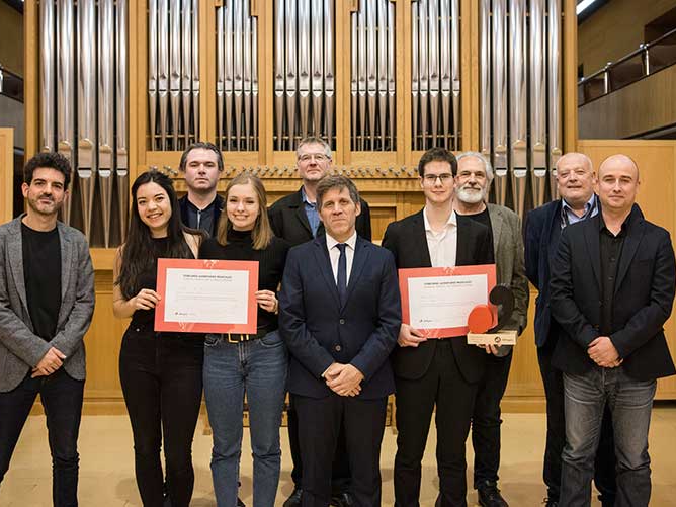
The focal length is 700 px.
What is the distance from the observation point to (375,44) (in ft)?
17.9

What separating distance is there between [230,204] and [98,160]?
9.90ft

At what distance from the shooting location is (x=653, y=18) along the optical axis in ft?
30.6

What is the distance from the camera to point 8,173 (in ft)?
17.4

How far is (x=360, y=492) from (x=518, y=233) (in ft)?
4.92

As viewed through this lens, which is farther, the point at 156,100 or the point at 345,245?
the point at 156,100

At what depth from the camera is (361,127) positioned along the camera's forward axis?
5.51 meters

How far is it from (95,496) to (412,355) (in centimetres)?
206

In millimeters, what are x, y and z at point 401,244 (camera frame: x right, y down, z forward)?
(269, -39, 2991)

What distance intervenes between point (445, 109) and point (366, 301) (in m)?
3.11

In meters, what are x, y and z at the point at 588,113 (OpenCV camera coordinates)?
(2.95, -1.65, 8.30)

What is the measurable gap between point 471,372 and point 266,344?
850 mm

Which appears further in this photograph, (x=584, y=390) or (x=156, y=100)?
(x=156, y=100)

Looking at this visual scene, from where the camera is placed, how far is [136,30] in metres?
5.43

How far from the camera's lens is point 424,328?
2.88 meters

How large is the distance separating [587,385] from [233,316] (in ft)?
4.85

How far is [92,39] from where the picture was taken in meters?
5.41

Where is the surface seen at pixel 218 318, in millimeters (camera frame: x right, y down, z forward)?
(-480, 259, 2806)

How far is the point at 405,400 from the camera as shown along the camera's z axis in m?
2.92

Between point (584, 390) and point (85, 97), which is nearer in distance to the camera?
point (584, 390)

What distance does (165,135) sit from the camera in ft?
18.1
